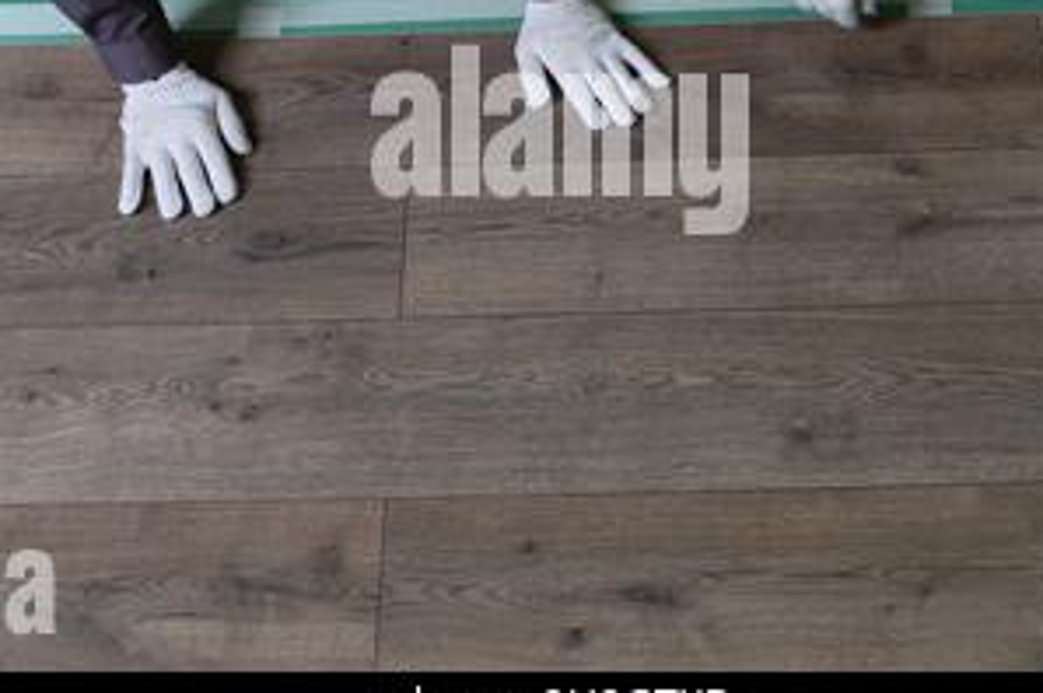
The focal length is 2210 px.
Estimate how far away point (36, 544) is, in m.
2.06
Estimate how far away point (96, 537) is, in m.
2.06
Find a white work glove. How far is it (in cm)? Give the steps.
Position in the image: (180, 145)
Edge pixels: (176, 218), (183, 64)
Apparent size = √((183 − 176)² + (218 − 64)²) = 154 px
Physical size ≈ 15.8 cm
Distance from the camera = focal length × physical size / apparent size = 2210 × 15.8 / 154 = 226.7 cm
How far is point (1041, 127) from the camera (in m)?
2.28
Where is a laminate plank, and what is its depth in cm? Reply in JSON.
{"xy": [344, 82], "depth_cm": 235.8}
